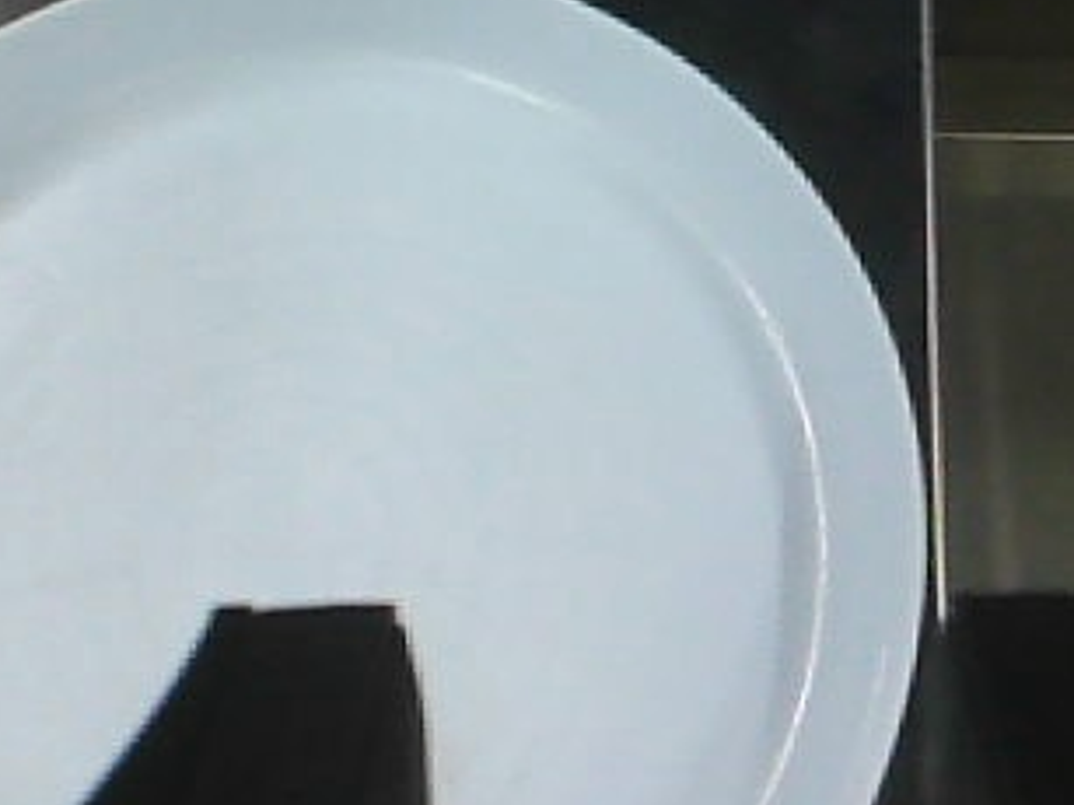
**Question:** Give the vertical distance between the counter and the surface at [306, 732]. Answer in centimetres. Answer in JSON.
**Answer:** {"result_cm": 15.3}

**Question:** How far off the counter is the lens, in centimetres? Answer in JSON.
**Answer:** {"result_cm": 24.9}

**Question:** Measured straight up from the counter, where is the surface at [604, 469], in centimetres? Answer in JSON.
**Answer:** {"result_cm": 0.0}

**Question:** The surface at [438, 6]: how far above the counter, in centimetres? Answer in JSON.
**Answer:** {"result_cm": 1.6}

